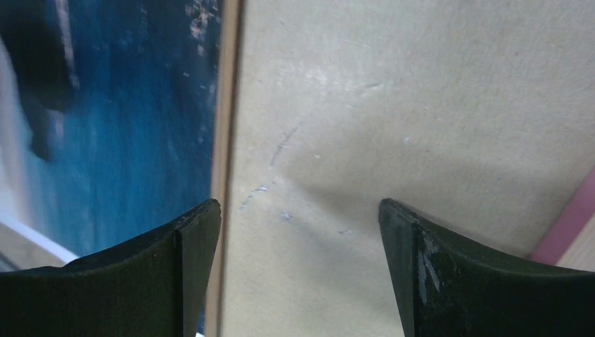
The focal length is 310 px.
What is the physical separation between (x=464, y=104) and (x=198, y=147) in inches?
5.85

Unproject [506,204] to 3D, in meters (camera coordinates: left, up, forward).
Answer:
(-0.086, -0.013, 0.128)

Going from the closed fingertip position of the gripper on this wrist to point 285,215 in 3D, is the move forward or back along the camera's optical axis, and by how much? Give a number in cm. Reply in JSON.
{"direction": "forward", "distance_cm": 2.9}

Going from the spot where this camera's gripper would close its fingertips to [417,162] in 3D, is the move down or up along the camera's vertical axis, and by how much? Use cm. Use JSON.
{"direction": "up", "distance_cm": 2.0}

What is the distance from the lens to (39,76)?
0.810 feet

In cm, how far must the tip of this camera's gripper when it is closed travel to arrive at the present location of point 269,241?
5.2

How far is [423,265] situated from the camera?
9.7 centimetres

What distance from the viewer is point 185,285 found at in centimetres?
10.4

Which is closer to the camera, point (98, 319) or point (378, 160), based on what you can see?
point (98, 319)

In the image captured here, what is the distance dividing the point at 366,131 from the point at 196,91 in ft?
0.339

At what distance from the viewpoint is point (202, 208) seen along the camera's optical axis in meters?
0.126

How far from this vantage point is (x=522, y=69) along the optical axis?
115 millimetres

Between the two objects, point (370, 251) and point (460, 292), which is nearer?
point (460, 292)

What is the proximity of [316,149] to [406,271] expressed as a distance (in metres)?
0.075

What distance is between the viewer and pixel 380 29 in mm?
133

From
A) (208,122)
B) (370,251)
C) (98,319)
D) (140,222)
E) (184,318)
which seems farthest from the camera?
(140,222)

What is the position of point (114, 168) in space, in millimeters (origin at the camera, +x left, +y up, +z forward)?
(147, 4, 234)

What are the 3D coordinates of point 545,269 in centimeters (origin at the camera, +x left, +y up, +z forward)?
(-5.2, -2.0, 6.4)

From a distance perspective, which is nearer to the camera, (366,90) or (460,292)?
(460,292)

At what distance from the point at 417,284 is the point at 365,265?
0.208ft

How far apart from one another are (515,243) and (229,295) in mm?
177

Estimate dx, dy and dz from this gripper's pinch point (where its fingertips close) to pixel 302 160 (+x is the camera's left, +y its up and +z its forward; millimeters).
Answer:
(-1, 22, 15)

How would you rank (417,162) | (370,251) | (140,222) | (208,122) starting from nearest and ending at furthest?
(417,162) → (370,251) → (208,122) → (140,222)

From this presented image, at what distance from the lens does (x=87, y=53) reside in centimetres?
21.5

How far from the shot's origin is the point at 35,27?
23.4cm

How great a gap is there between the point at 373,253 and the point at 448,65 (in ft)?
0.315

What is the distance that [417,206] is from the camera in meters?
0.145
